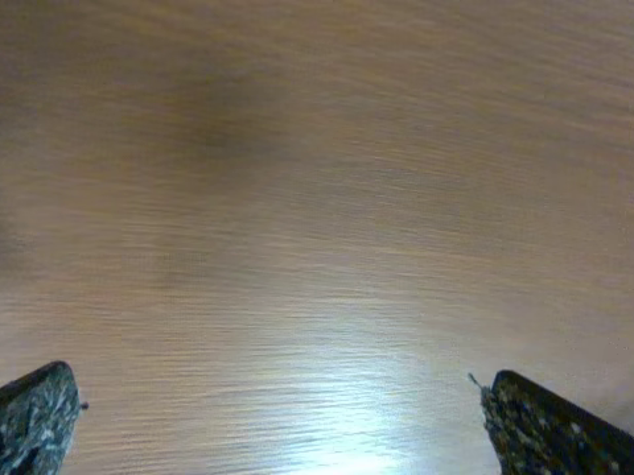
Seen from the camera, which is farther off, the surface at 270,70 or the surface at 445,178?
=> surface at 445,178
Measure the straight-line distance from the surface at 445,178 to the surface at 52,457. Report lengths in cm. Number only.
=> 15.0
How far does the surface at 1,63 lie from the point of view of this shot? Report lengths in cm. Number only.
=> 10.5
